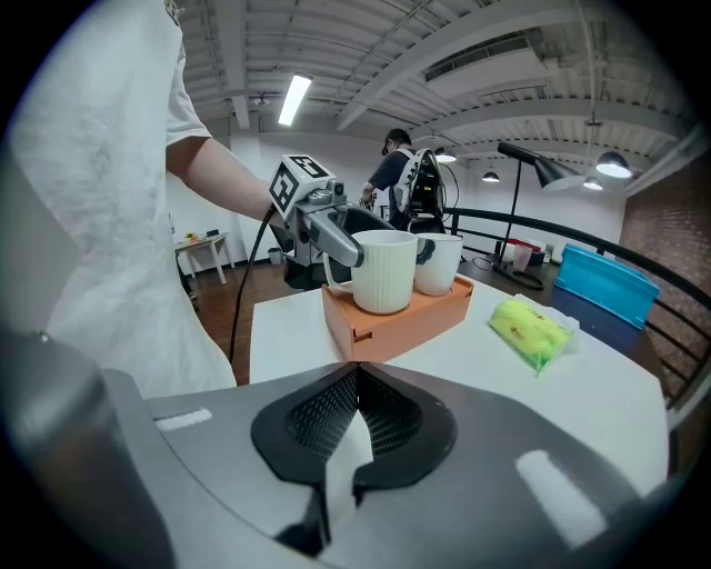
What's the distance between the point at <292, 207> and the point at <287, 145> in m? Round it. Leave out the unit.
4.1
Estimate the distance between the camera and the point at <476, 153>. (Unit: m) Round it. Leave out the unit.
3.6
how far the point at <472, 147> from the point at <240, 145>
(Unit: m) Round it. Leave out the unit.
5.9
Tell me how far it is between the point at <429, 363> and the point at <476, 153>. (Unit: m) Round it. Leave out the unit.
6.1
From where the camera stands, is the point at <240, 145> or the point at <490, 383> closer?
point at <490, 383>
